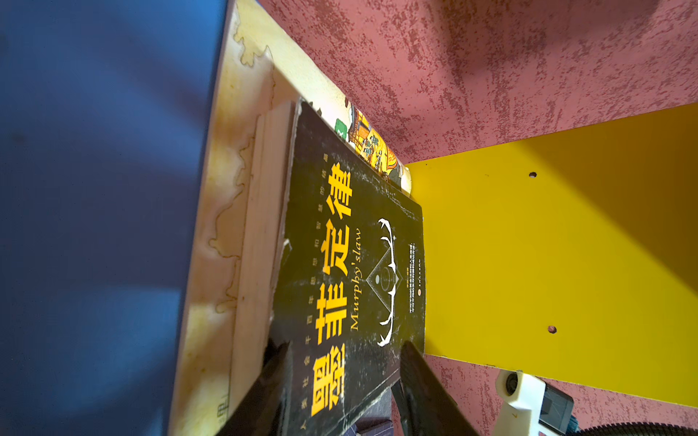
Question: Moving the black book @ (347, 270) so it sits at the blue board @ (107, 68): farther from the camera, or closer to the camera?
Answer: closer

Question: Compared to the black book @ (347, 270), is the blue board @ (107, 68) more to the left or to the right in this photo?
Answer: left

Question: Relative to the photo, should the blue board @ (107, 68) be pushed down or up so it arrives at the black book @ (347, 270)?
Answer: down

